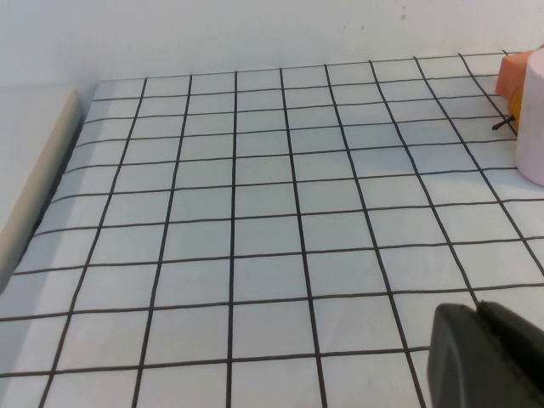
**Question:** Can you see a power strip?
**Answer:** no

